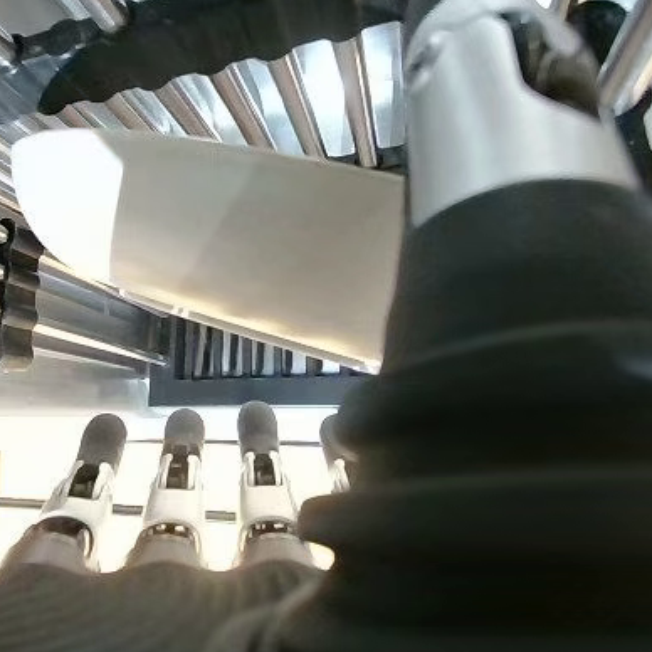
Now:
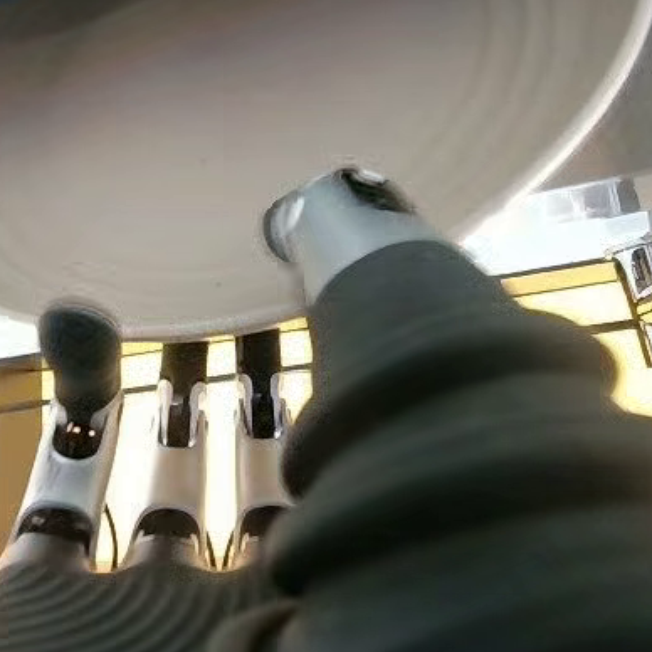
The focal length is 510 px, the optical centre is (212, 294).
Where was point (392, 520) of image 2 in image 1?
on the gripper
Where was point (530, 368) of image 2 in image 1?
on the gripper
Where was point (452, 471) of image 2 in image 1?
on the gripper
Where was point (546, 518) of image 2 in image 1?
on the gripper
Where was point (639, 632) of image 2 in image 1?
on the gripper
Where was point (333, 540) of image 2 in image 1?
on the gripper
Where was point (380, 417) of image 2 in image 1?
on the gripper
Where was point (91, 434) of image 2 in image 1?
on the gripper
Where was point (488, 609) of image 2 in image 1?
on the gripper
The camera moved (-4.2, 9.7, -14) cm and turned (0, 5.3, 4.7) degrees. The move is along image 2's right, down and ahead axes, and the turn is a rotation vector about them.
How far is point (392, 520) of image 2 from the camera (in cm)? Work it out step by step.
Same point in image 1: it moves with the camera, so can't triangulate
Depth ≈ 4.8 cm
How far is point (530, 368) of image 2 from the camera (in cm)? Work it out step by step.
Same point in image 1: it moves with the camera, so can't triangulate
Depth ≈ 5.3 cm
